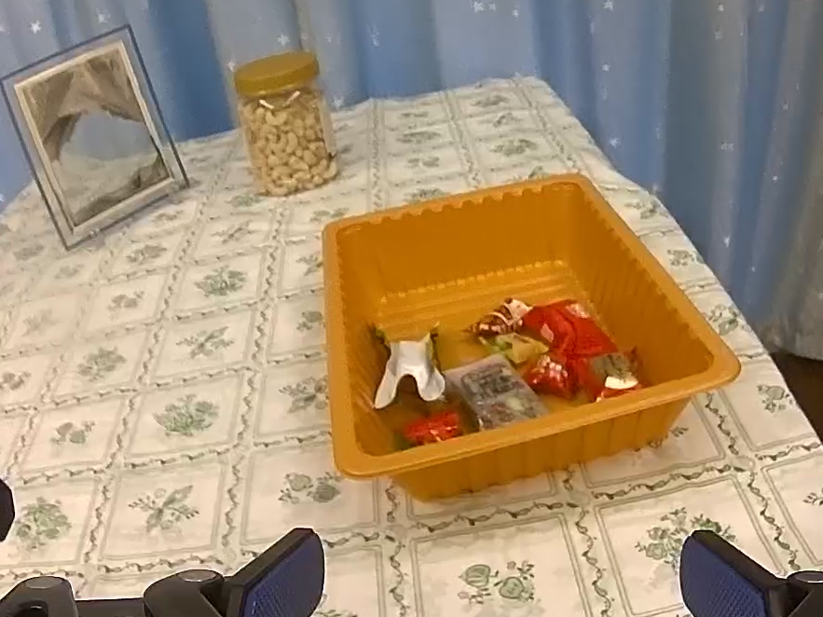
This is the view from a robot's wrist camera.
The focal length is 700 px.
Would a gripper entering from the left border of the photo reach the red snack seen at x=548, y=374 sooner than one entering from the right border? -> No.
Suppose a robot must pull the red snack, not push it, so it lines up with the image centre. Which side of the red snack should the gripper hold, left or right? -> Left.
